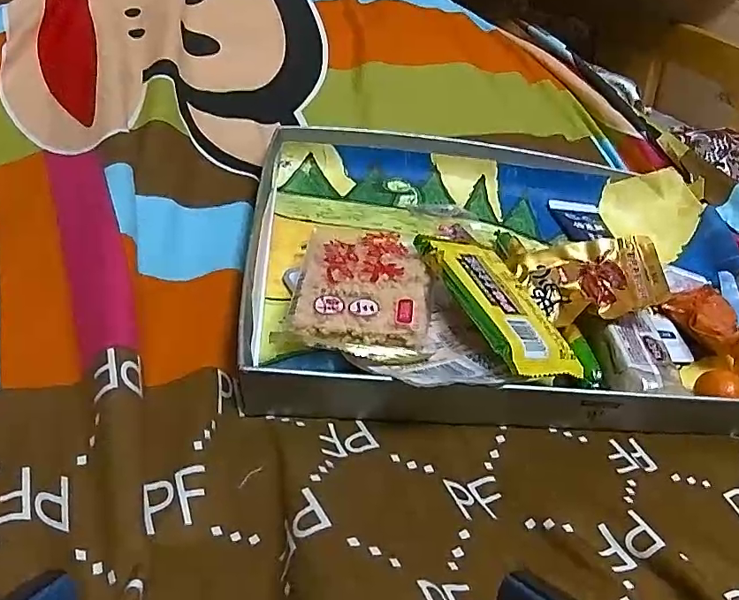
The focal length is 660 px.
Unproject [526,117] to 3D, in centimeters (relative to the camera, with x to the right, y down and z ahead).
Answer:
(14.4, -16.9, 57.3)

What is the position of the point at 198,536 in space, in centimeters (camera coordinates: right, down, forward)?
(-6.9, 9.5, 24.7)

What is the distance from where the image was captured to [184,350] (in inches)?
12.82

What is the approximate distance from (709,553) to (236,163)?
389 mm

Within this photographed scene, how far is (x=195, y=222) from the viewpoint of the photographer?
0.403 m

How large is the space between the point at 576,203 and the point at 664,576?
0.336 m

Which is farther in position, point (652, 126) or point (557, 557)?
point (652, 126)

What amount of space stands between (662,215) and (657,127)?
4.89 inches

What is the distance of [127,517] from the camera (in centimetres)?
22.2

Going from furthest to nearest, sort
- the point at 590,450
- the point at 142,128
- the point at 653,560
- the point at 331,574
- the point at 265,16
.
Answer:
the point at 265,16 > the point at 142,128 > the point at 590,450 > the point at 653,560 > the point at 331,574

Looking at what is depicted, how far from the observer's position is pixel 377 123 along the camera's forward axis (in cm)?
52.8

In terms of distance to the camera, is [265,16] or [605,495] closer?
[605,495]

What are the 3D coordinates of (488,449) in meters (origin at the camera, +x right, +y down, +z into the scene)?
(0.061, 0.073, 0.321)

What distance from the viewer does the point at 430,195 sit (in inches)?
19.62

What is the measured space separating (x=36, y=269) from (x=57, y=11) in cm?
28.6

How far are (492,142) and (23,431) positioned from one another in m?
0.437

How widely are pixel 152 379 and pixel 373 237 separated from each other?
15.9 centimetres

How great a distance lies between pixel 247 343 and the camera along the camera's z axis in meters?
0.319

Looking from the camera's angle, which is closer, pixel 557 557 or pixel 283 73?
pixel 557 557

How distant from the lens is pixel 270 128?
0.501 meters

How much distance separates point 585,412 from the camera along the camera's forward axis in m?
0.327

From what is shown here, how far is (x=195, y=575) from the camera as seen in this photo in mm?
227

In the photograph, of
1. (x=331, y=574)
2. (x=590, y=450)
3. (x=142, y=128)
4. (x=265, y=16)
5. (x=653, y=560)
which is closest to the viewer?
(x=331, y=574)
